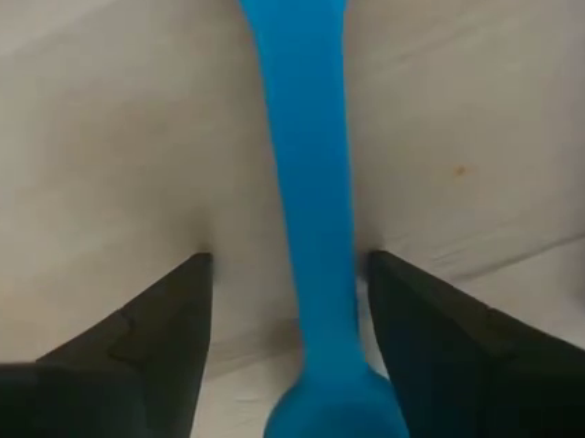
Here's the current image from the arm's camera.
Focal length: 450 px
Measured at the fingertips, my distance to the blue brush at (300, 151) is 34 millimeters.
